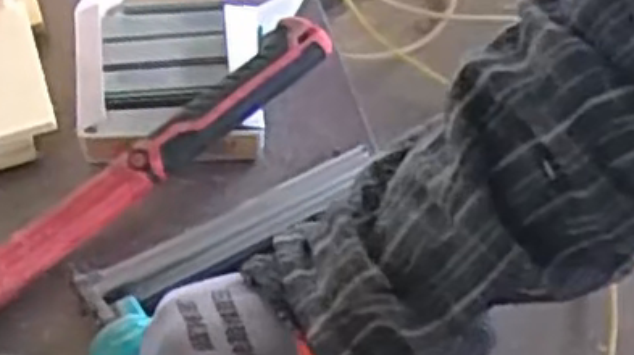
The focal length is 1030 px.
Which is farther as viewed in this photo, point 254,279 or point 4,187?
point 4,187

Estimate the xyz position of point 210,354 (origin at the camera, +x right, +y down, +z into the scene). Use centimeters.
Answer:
(-4.2, 7.0, 40.8)

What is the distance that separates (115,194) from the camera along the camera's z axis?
2.102 ft

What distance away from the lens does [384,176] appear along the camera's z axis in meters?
0.452

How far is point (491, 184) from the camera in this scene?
41.5cm

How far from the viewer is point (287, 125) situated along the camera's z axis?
28.21 inches

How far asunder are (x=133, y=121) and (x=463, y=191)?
0.351 m

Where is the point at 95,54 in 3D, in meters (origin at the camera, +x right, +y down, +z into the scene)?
(-0.157, -0.087, 0.728)

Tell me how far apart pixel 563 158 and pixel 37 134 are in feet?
1.303

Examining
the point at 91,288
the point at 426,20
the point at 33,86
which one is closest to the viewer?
the point at 91,288

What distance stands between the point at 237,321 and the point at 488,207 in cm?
11.2

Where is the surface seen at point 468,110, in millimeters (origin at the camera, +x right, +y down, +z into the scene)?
(61, -27, 417)

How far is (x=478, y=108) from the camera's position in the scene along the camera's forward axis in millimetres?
417

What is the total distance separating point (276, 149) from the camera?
709mm

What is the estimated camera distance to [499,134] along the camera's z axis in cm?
41.6

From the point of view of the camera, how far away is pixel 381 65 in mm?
1720

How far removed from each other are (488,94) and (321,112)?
0.328 m

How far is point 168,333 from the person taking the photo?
41.7 cm

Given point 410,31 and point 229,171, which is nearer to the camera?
point 229,171

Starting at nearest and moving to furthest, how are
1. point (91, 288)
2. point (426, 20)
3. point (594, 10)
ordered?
point (594, 10)
point (91, 288)
point (426, 20)

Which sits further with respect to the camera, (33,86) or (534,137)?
(33,86)

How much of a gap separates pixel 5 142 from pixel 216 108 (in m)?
0.142

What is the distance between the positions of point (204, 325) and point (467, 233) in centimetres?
11.2
